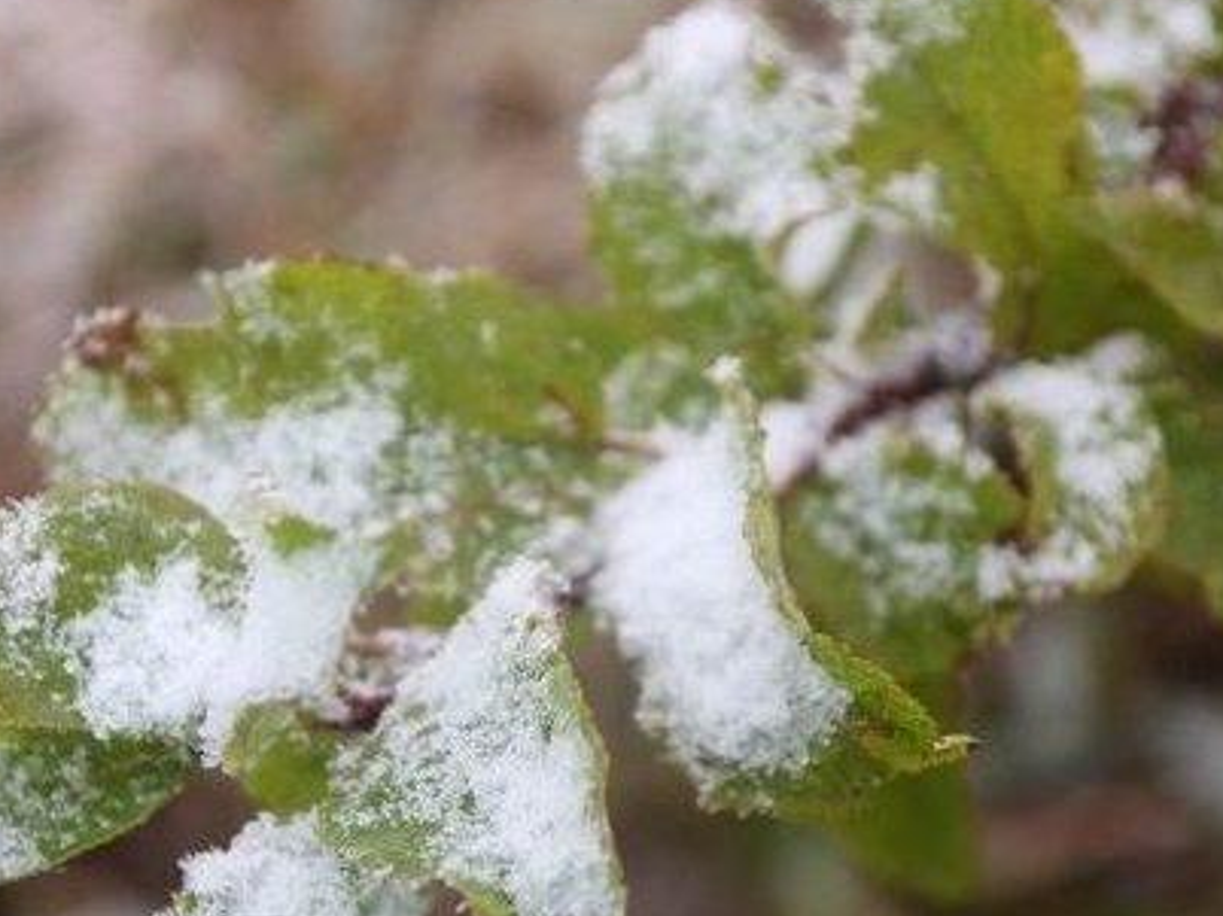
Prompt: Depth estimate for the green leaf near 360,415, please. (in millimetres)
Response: Roughly 234 millimetres from the viewpoint.

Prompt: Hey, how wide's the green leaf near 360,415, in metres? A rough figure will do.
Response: Best guess: 0.02 metres.

